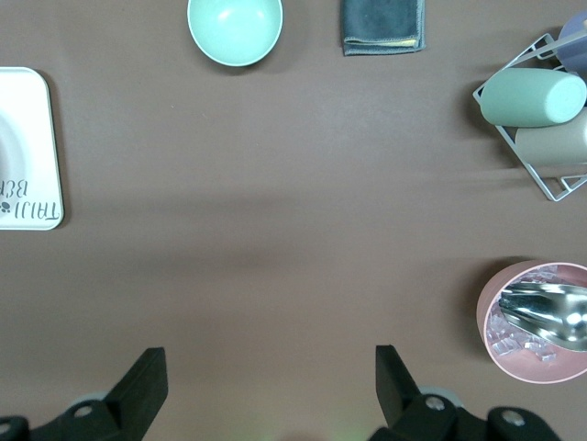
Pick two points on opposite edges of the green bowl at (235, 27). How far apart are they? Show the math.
Actual span ≈ 13.1 cm
Edges: (191, 33), (280, 33)
Span in the image = 280 − 191 = 89 px
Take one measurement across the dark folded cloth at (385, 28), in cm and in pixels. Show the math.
Actual span ≈ 12.4 cm
Edges: (341, 28), (424, 28)
Span in the image = 424 − 341 = 83 px
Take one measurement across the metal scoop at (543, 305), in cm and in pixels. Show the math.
Actual span ≈ 8.8 cm
Edges: (542, 338), (545, 283)
Span in the image = √((545 − 542)² + (338 − 283)²) = 55 px
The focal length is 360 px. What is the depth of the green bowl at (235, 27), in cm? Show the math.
Distance = focal length × actual span ÷ span in the image = 360 × 13.1 ÷ 89 = 53.0 cm
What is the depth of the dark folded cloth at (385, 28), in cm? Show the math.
Distance = focal length × actual span ÷ span in the image = 360 × 12.4 ÷ 83 = 53.8 cm
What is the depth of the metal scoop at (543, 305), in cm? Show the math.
Distance = focal length × actual span ÷ span in the image = 360 × 8.8 ÷ 55 = 57.6 cm
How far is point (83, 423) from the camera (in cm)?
9.8
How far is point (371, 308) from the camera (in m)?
0.629
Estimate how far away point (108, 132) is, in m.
0.587
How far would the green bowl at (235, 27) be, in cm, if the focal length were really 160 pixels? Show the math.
Distance = focal length × actual span ÷ span in the image = 160 × 13.1 ÷ 89 = 23.6 cm
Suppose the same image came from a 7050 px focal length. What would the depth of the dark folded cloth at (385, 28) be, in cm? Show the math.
Distance = focal length × actual span ÷ span in the image = 7050 × 12.4 ÷ 83 = 1053.3 cm
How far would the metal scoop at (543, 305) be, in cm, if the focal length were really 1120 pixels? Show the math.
Distance = focal length × actual span ÷ span in the image = 1120 × 8.8 ÷ 55 = 179.2 cm
